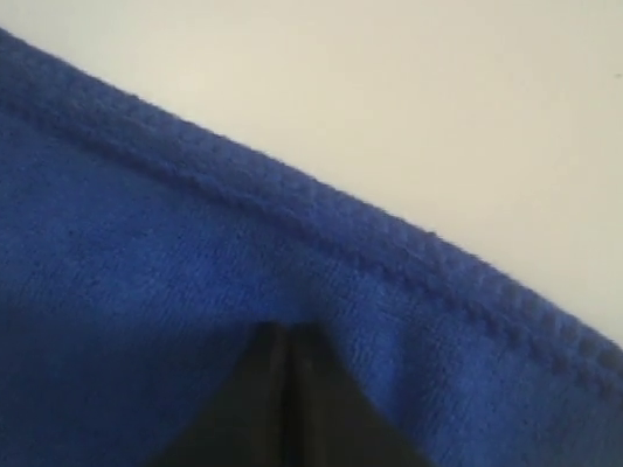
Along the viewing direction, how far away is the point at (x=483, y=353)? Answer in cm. 11.5 cm
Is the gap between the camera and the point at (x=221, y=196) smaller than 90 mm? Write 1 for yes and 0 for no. 0
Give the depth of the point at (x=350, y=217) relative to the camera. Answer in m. 0.118 m
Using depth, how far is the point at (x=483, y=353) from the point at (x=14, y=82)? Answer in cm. 11.0 cm
